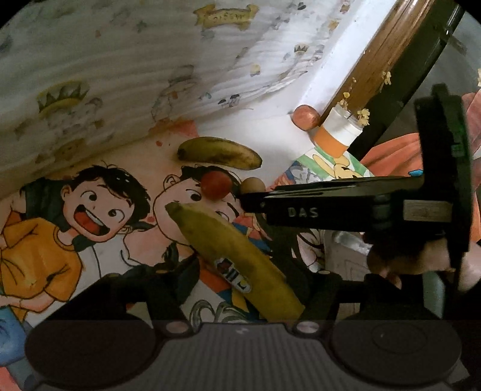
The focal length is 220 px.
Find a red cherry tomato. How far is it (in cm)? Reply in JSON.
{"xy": [216, 183], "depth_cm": 21.2}
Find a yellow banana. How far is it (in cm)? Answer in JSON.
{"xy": [203, 149], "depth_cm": 23.6}
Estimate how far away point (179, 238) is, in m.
0.177
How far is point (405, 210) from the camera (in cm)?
9.3
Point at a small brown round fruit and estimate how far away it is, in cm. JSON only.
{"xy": [306, 118], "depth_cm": 47.1}
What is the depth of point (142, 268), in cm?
14.6
